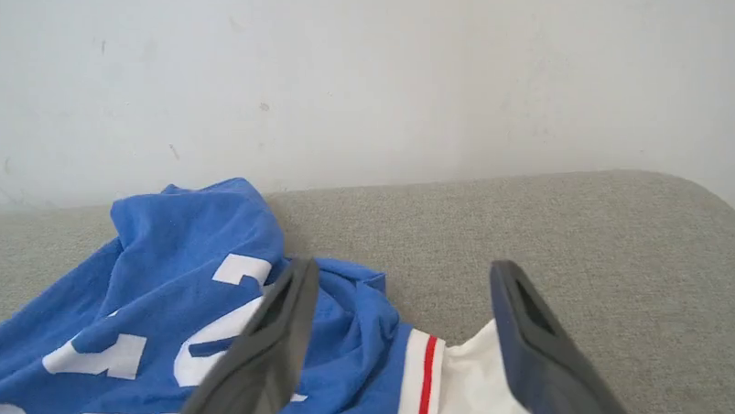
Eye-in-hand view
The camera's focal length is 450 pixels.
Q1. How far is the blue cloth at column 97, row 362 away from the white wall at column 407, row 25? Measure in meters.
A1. 0.379 m

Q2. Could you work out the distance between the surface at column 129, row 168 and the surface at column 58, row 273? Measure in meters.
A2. 0.255 m

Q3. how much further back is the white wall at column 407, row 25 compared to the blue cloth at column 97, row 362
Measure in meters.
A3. 0.201 m

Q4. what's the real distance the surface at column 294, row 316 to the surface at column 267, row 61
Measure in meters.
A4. 0.442 m

